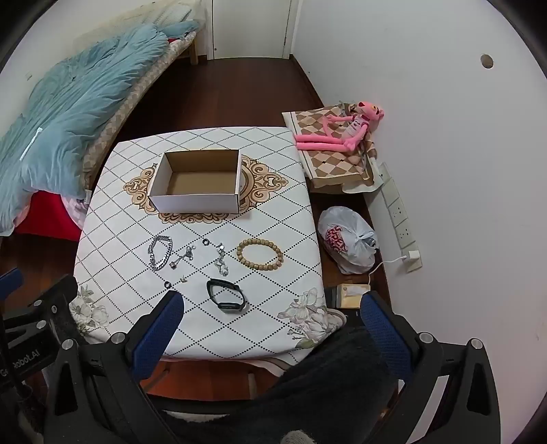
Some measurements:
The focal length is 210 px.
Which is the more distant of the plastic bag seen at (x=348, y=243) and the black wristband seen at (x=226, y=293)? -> The plastic bag
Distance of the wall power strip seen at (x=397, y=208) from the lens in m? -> 0.694 m
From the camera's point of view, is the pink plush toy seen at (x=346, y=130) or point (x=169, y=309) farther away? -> The pink plush toy seen at (x=346, y=130)
